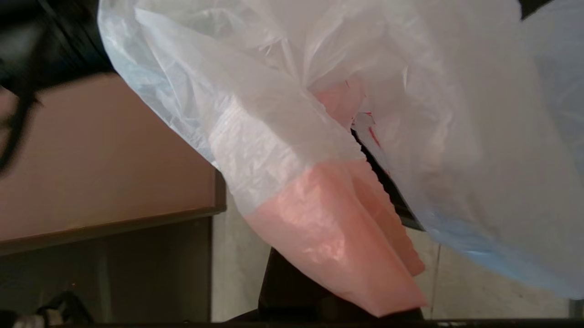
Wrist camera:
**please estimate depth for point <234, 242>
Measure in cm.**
The camera is 83.6 cm from point <234, 242>.

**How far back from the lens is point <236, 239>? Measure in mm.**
829 mm or so.

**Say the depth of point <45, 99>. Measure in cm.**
It's 57.6 cm away.

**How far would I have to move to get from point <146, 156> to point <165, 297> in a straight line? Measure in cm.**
Roughly 40.4 cm.

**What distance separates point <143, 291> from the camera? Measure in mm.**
Depth: 770 mm.

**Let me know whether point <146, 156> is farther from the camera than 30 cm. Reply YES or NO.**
YES.

